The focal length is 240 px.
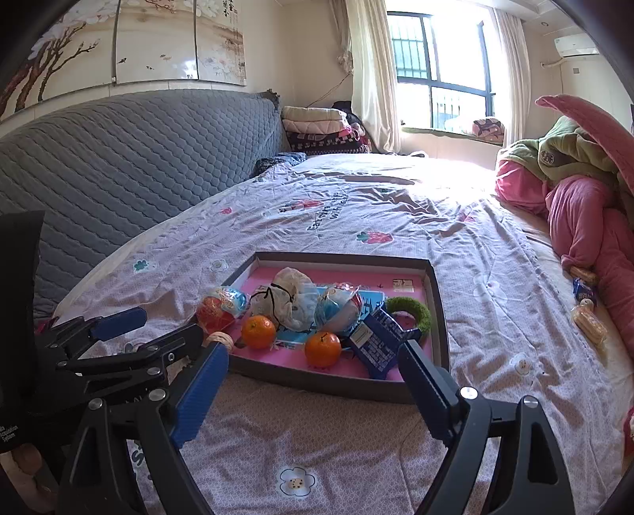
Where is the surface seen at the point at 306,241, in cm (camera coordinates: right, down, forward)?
(-1.9, -7.6, 51.0)

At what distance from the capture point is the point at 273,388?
9.01 inches

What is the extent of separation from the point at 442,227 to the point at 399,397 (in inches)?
17.15

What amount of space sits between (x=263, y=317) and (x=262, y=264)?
180 millimetres

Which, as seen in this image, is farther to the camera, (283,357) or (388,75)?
(388,75)

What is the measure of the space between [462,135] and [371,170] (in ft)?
6.903

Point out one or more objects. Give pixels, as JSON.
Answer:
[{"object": "pink quilt", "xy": [587, 222]}]

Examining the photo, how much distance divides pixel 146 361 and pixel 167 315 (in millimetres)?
289

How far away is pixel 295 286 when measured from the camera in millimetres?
308

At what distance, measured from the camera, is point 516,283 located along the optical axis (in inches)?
12.34

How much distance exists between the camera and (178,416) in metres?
0.059

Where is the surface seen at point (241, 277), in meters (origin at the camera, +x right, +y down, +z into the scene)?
(-0.123, 0.001, 0.392)

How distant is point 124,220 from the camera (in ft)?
1.973

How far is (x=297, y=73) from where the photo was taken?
204.5cm

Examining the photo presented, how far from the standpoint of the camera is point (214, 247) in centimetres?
50.2

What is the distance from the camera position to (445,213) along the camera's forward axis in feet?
1.847

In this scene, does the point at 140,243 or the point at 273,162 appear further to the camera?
the point at 273,162

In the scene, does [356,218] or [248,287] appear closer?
[248,287]
